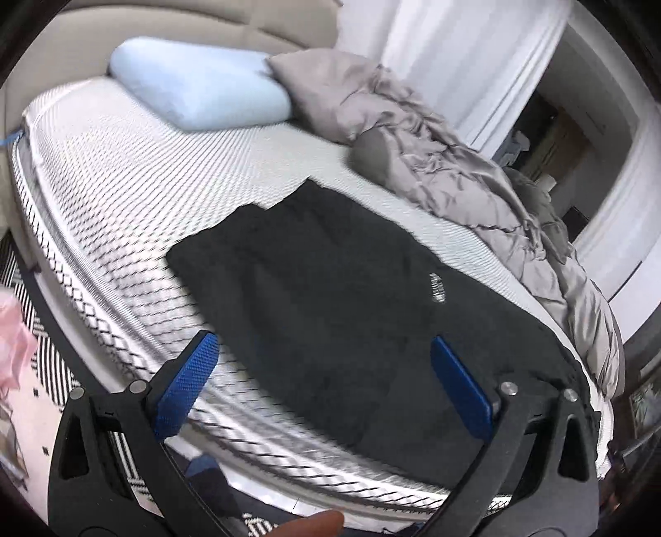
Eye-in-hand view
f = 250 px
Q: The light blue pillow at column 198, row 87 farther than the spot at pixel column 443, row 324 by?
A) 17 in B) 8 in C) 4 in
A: C)
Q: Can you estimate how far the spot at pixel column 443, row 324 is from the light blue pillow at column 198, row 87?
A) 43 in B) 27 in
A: B)
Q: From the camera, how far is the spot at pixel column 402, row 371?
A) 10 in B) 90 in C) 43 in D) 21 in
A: A)
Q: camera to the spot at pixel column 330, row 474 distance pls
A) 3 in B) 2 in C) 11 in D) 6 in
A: D)
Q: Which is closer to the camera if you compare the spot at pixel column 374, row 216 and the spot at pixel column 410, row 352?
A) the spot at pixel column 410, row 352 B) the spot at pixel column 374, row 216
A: A)
